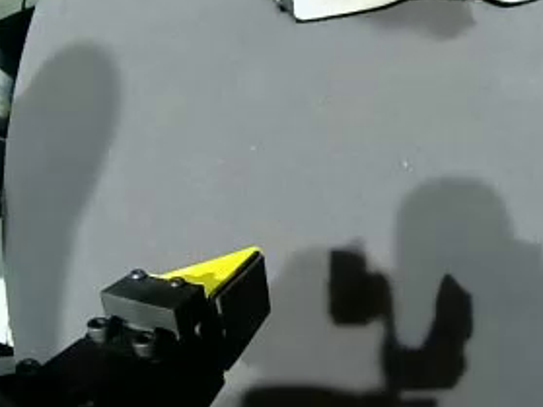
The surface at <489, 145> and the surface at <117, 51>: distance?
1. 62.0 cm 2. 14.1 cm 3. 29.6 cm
3

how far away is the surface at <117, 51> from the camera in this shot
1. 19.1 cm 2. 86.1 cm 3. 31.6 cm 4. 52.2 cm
3

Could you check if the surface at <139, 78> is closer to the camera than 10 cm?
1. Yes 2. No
2

